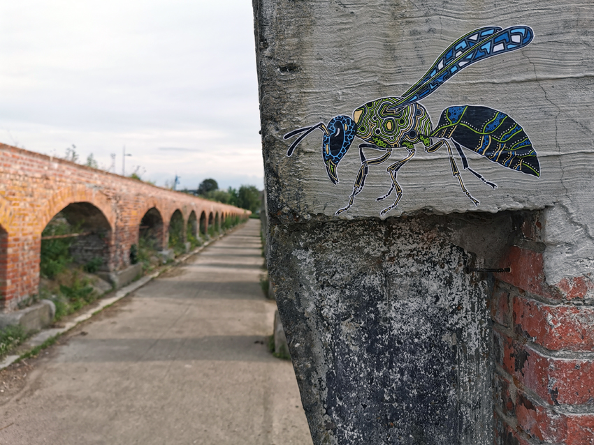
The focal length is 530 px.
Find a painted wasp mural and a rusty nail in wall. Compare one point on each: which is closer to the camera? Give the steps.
Painted wasp mural: at (418, 125), depth ≈ 66.5 cm
Rusty nail in wall: at (486, 270), depth ≈ 73.6 cm
Depths: 66.5 < 73.6
Closer: painted wasp mural
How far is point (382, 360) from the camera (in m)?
0.737
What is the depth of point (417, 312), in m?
0.741
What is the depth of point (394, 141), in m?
0.666
